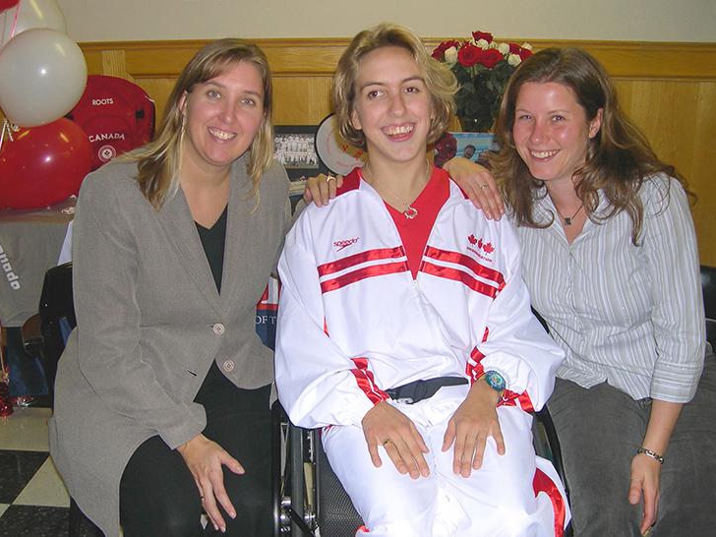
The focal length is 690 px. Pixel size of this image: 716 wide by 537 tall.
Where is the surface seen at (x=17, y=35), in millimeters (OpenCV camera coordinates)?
(-1375, -938, 2758)

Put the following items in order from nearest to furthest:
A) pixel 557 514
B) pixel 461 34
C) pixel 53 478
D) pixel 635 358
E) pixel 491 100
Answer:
pixel 557 514 → pixel 635 358 → pixel 53 478 → pixel 491 100 → pixel 461 34

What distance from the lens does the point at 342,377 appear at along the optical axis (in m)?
1.53

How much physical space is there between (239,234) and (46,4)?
1892mm

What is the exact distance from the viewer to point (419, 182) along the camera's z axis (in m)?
1.81

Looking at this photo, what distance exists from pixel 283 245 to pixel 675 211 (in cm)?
99

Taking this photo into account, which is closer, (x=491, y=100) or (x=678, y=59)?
(x=491, y=100)

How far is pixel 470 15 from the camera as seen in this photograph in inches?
141

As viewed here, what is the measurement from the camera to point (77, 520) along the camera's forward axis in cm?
187

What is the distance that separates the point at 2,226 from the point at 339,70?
67.6 inches

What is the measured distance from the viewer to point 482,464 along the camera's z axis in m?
1.45

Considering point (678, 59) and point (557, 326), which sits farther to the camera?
point (678, 59)

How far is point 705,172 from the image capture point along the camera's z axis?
3.86 metres

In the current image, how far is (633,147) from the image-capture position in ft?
5.73

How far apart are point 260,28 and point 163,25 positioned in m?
0.51

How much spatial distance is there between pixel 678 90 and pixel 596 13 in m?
0.63

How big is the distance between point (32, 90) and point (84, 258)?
1396 mm

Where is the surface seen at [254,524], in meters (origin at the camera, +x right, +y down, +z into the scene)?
(-0.24, 0.59, 1.58)

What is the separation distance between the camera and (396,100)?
1.72 metres

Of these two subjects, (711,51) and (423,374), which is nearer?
(423,374)

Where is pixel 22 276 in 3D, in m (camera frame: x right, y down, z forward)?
(-1.37, 0.03, 2.78)

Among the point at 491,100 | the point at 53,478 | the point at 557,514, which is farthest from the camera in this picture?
the point at 491,100

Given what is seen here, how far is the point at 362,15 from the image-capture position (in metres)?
3.58
